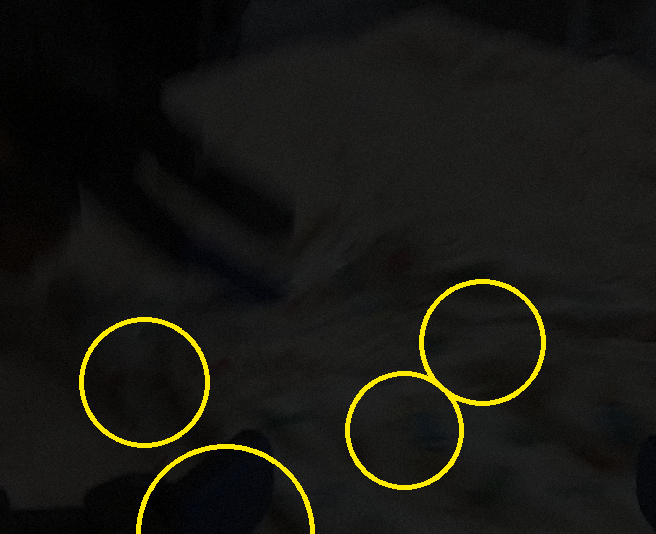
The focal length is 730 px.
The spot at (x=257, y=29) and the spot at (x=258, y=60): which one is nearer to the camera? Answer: The spot at (x=258, y=60).
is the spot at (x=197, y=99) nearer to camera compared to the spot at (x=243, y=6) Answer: Yes.
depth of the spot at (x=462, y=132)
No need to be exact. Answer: 91 centimeters.
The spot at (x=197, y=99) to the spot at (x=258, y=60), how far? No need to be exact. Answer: 27 centimeters.
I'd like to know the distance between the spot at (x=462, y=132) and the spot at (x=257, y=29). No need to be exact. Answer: 171 centimeters.
